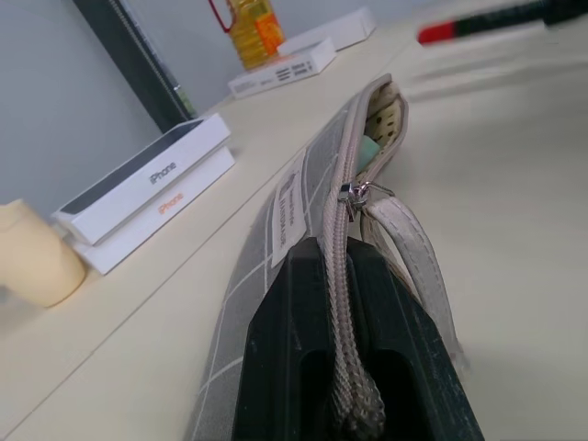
Camera-to-pixel (408, 61) range? Tell me briefly.
The depth is 0.406 m.
the depth at pixel (316, 182)? Tell me briefly.
Estimated at 0.130 m.
Find the distance between pixel (147, 40) and the camera. Tell me briefly.
The depth is 0.806 m.
